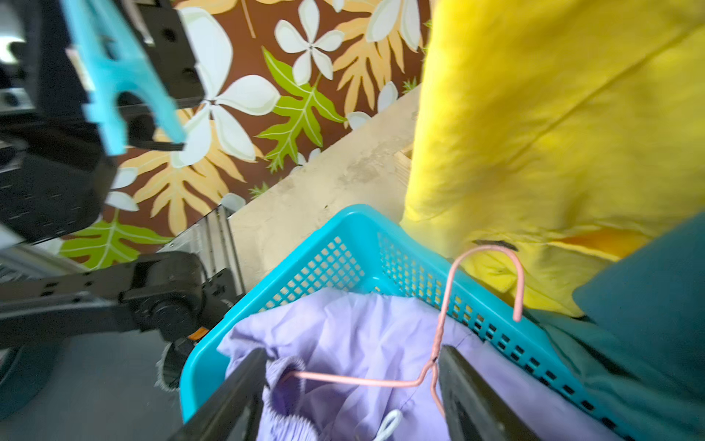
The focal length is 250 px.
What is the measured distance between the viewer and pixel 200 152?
52.7cm

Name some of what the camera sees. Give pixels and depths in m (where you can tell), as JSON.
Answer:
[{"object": "light blue clothespin", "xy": [114, 88], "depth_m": 0.078}, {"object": "pink hanger", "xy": [445, 298]}]

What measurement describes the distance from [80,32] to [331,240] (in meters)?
0.242

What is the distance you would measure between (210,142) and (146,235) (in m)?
0.250

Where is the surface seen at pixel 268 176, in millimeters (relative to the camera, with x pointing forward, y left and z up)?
(636, 212, 104)

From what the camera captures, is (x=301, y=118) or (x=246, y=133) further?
(x=301, y=118)

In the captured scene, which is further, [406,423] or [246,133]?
[246,133]

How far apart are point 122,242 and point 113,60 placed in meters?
0.635

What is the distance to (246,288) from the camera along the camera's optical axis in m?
0.431

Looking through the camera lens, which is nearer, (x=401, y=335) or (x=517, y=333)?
(x=517, y=333)

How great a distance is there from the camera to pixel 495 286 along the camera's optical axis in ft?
0.709

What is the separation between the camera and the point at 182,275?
304 mm

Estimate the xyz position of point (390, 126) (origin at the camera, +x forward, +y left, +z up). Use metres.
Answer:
(0.574, -0.091, 0.202)

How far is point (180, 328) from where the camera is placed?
31.1 cm

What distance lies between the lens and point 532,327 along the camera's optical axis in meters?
0.175

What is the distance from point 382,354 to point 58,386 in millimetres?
590

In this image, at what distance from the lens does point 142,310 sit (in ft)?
0.917

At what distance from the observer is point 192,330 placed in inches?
12.59
